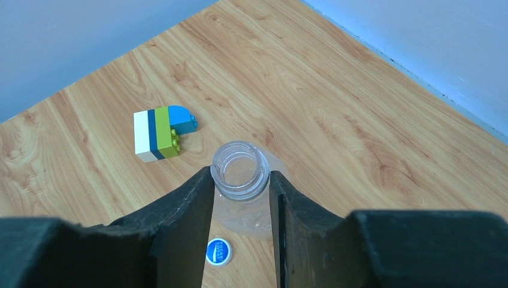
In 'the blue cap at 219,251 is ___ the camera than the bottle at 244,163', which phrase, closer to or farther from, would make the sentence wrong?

closer to

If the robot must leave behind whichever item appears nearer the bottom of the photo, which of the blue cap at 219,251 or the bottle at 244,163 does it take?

the bottle

